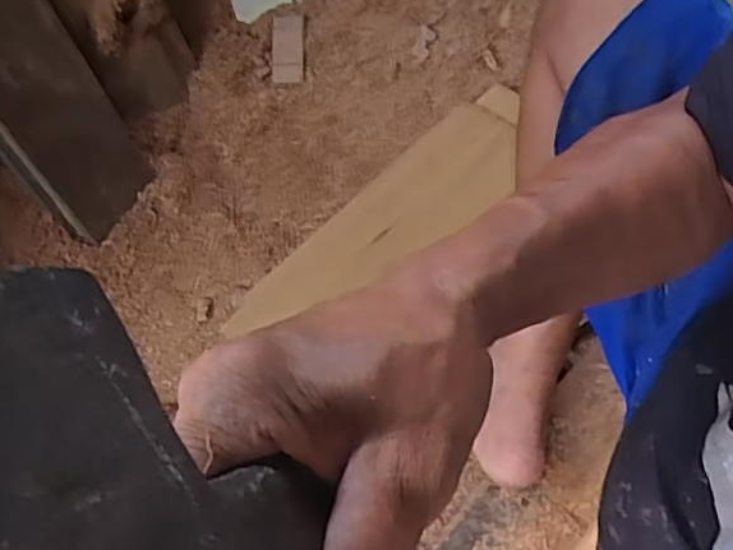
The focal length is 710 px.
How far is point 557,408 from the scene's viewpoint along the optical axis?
0.690 meters

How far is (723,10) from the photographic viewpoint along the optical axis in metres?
0.515

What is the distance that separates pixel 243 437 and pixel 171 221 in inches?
33.96

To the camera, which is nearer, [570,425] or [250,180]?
[570,425]

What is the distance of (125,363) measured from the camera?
0.167m

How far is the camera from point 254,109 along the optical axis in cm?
101.5

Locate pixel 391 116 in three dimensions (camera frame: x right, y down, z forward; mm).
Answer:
(35, -220, 981)

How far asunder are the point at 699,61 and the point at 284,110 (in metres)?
0.620

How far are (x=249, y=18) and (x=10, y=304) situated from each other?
98.0 cm

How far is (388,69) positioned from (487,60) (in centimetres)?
14.7

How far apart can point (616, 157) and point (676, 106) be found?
54mm

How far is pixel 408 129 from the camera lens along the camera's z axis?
99.8cm

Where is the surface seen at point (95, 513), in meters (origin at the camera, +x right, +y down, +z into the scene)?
(-0.050, 0.044, 0.133)

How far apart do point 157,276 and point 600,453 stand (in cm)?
62.6

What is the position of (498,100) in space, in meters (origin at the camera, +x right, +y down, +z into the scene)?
(0.177, -0.234, 0.939)

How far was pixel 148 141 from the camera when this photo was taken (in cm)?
99.1

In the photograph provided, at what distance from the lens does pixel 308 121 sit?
1.010 meters

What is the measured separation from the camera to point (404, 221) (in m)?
0.910

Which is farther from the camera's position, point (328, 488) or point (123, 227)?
point (123, 227)

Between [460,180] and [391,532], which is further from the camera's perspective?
[460,180]

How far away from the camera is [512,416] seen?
620mm

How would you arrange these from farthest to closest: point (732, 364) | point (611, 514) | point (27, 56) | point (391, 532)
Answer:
point (27, 56) > point (611, 514) > point (732, 364) > point (391, 532)

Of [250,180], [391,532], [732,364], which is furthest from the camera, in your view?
[250,180]
